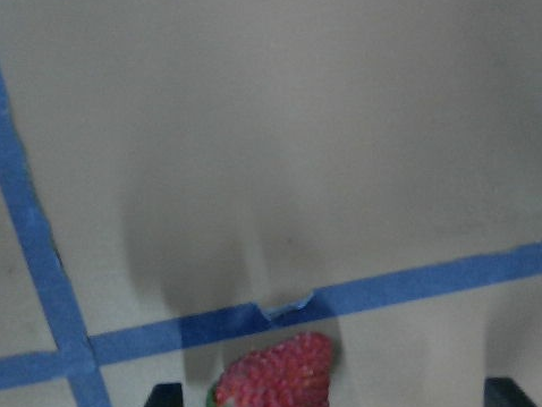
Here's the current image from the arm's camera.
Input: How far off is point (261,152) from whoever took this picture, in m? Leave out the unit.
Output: 0.142
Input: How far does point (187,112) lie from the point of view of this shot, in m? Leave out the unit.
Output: 0.139
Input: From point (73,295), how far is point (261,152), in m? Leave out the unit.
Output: 0.067
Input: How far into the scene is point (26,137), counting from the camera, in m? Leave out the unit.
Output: 0.141
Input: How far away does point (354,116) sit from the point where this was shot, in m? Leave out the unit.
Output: 0.139
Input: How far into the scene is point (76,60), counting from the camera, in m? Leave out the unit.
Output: 0.137
